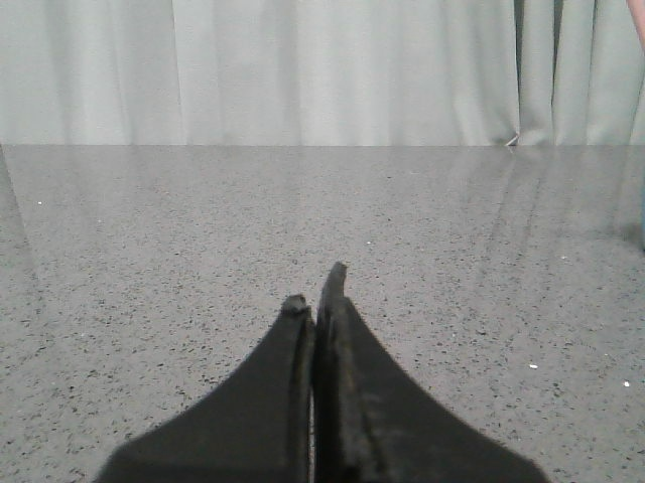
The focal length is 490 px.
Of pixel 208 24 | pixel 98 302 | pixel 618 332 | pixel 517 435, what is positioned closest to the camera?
pixel 517 435

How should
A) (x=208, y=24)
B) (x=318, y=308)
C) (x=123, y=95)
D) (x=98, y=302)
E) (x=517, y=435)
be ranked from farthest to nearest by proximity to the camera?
1. (x=123, y=95)
2. (x=208, y=24)
3. (x=98, y=302)
4. (x=517, y=435)
5. (x=318, y=308)

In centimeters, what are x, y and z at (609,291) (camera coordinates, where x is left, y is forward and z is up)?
(-19.6, 34.2, -5.0)

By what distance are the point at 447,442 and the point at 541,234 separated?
413 millimetres

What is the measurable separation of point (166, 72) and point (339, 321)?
0.73m

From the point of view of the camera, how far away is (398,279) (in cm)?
35.9

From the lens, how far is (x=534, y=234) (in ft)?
1.44

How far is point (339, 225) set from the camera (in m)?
0.46

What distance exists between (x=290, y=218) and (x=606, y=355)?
0.29 m

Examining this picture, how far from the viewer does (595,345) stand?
283mm

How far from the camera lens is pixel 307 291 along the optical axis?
0.34m

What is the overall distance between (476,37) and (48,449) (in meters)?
0.72

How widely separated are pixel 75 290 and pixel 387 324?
0.709ft

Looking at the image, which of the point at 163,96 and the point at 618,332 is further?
the point at 163,96

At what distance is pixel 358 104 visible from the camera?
77.1 cm

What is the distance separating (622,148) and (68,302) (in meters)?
0.78

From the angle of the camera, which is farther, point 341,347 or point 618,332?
point 618,332

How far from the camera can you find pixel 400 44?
28.94 inches

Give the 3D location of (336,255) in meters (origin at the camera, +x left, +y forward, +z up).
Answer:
(-0.010, 0.398, -0.029)

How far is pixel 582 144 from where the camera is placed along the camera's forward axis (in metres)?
0.79

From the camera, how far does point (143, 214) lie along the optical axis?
48.8 cm

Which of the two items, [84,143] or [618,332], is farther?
[84,143]

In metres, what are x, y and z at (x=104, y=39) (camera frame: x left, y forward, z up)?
(0.323, 0.735, 0.265)
